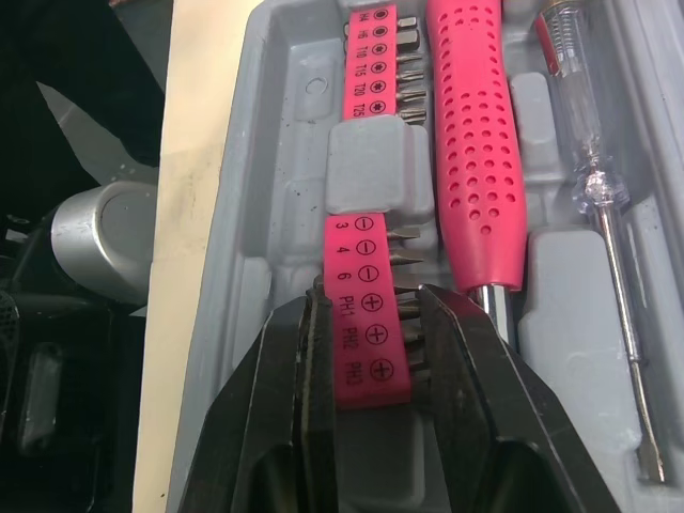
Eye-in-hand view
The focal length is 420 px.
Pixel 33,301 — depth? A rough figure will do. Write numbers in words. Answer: twenty-three centimetres
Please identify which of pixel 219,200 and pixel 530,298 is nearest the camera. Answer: pixel 530,298
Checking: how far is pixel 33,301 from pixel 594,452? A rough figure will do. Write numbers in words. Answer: twenty-seven centimetres
